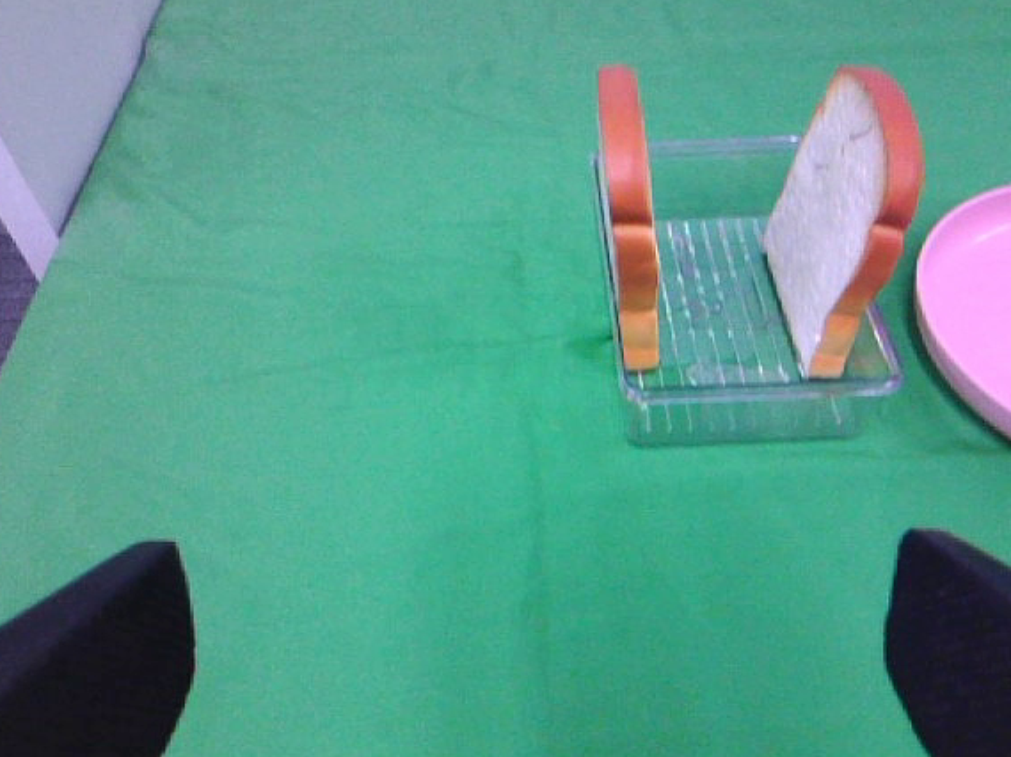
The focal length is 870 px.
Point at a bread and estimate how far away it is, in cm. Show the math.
Position in the image: (848, 201)
Edge pixels: (792, 339), (896, 86)
Apparent span = sqrt((896 - 792)^2 + (339 - 86)^2) = 274 px
True span: about 14.0 cm
Distance = focal length * true span / apparent span = 870 * 14.0 / 274 = 44.5 cm
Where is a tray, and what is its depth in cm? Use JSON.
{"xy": [681, 395], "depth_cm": 42.1}
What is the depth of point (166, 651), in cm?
11.3
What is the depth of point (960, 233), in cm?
51.8
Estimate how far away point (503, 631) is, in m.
0.391
